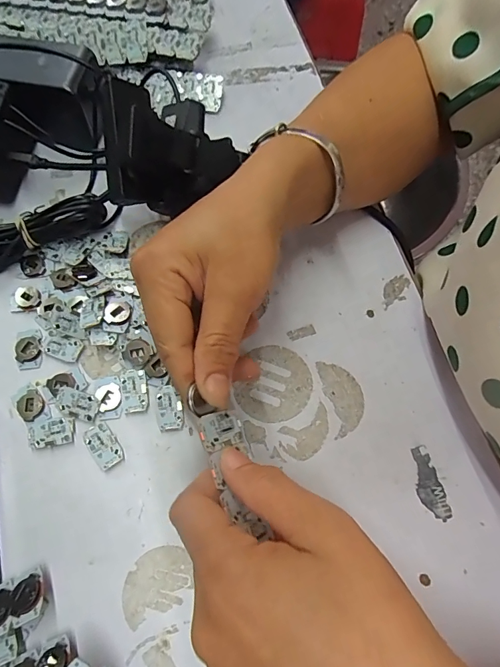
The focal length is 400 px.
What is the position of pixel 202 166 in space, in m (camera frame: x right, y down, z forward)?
(-0.033, -0.109, 0.276)

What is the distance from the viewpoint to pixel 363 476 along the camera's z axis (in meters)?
0.26

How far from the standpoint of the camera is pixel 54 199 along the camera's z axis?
1.095ft

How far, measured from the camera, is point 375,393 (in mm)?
277

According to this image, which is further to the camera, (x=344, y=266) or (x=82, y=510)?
(x=344, y=266)

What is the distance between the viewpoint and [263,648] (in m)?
0.12

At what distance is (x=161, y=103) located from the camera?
1.195 ft

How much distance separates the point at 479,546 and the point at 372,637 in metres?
0.16

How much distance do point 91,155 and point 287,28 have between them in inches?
9.09

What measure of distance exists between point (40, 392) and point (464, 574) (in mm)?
294

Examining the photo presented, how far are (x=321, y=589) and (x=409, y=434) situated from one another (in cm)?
16.3

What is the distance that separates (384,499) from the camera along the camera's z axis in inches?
9.87

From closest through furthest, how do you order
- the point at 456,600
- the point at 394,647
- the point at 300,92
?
the point at 394,647
the point at 456,600
the point at 300,92

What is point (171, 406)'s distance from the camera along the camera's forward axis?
26.1cm

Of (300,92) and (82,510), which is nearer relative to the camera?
(82,510)

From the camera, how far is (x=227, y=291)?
0.20 meters

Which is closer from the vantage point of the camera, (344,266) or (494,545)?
(494,545)

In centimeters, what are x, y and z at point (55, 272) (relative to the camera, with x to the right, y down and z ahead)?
(-14.9, -4.5, 30.0)

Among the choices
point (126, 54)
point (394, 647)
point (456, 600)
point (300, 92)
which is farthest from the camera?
point (300, 92)

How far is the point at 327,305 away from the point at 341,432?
3.69 inches

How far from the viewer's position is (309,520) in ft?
0.49

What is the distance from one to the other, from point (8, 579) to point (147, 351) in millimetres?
164

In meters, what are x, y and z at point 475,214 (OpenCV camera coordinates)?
(0.124, -0.064, 0.241)
